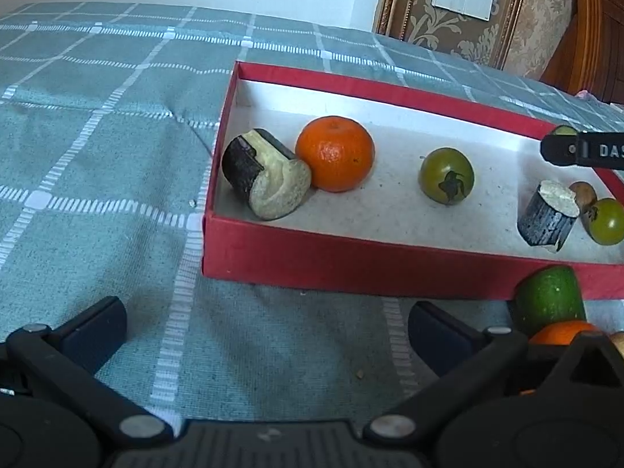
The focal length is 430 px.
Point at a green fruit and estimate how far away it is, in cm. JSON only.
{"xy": [446, 174], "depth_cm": 23.1}
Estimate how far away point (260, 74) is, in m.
0.310
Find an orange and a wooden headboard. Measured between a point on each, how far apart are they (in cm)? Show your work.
Orange: pixel (335, 146), depth ≈ 22.2 cm
Wooden headboard: pixel (616, 50), depth ≈ 93.3 cm
Gap in the image plane ≈ 112.8 cm
Depth gap = 93.3 - 22.2 = 71.1 cm
Straight-line distance = √(gap in the image plane² + depth gap²) = √(112.8² + 71.1²) = 133.3 cm
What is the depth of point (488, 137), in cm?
33.3
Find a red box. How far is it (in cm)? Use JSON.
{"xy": [325, 249], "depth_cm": 16.3}
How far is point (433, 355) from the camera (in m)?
0.115
